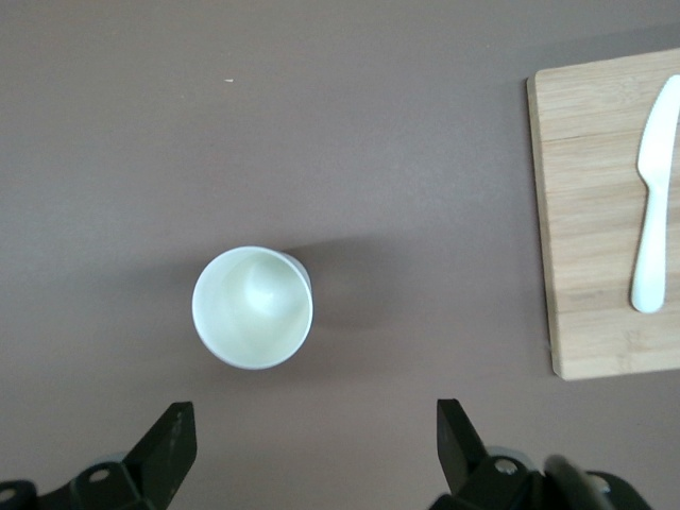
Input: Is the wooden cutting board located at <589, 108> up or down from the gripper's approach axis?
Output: The gripper should go up.
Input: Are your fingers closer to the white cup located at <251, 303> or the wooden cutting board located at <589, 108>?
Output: Closer one's the white cup.
